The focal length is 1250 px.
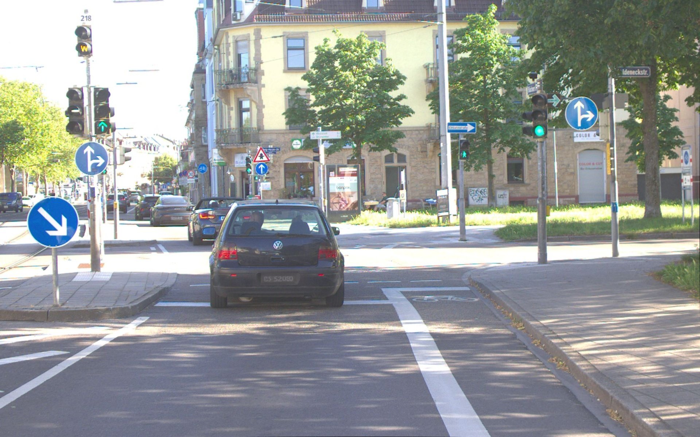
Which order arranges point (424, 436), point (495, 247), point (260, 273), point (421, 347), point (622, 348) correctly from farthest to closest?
1. point (495, 247)
2. point (260, 273)
3. point (421, 347)
4. point (622, 348)
5. point (424, 436)

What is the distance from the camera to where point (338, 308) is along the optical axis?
1559 cm

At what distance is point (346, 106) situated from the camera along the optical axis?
60707mm

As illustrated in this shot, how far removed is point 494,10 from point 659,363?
218 ft

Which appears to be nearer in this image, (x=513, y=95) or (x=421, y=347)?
(x=421, y=347)

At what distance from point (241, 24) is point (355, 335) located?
2478 inches

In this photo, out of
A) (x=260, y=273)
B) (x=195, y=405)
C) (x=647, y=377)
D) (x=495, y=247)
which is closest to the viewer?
(x=195, y=405)

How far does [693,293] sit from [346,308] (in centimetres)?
425

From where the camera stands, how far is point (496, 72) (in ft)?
201

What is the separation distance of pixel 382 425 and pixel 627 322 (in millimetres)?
5510

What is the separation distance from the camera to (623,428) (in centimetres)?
817

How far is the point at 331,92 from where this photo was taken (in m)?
60.0

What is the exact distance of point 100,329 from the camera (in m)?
13.5

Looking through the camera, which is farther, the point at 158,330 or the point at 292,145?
the point at 292,145

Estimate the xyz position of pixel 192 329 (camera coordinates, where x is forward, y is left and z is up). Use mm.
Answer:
(13507, 1675, -1239)

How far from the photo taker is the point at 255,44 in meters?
74.6

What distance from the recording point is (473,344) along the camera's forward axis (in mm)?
12315

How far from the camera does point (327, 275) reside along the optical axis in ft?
48.8

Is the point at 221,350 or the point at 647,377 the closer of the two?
the point at 647,377

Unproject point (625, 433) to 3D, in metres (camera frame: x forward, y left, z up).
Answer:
(8.03, -1.78, -1.40)

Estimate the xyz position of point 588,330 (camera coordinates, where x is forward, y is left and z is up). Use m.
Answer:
(12.51, -2.42, -1.15)

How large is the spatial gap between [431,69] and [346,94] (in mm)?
16098

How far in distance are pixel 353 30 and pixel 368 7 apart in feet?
5.49
